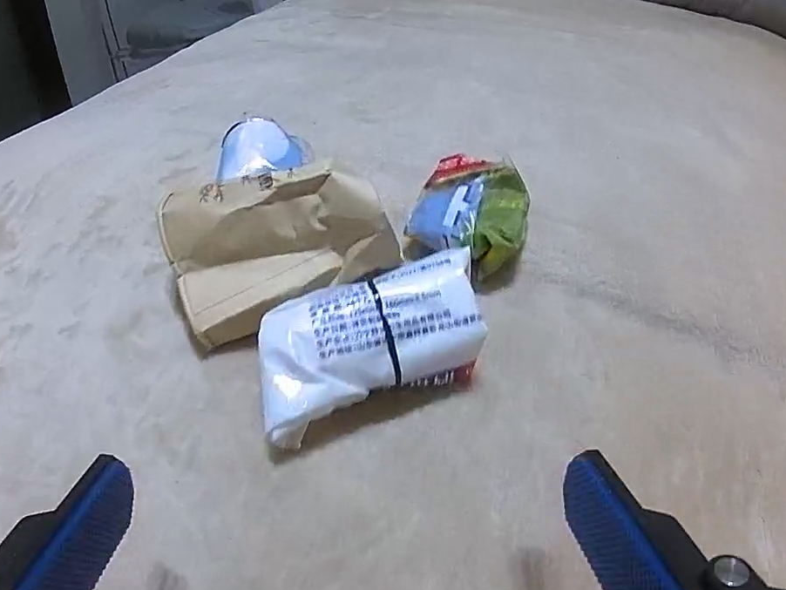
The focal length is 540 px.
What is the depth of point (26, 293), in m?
0.238
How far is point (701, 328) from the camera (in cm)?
17.9
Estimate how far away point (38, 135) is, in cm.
39.3
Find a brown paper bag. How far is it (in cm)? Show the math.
Position in the image: (246, 244)
Endpoints: (177, 275), (382, 207)
Apparent size = sqrt((382 - 177)**2 + (275 - 207)**2) = 216 px
Physical size ~ 8.1 cm
Depth = focal length * physical size / apparent size = 540 * 8.1 / 216 = 20.2 cm
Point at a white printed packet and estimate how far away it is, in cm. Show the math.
Position in the image: (410, 327)
Endpoints: (262, 387), (476, 301)
Apparent size = sqrt((476 - 262)**2 + (387 - 301)**2) = 231 px
Physical size ~ 7.0 cm
Depth = focal length * physical size / apparent size = 540 * 7.0 / 231 = 16.4 cm
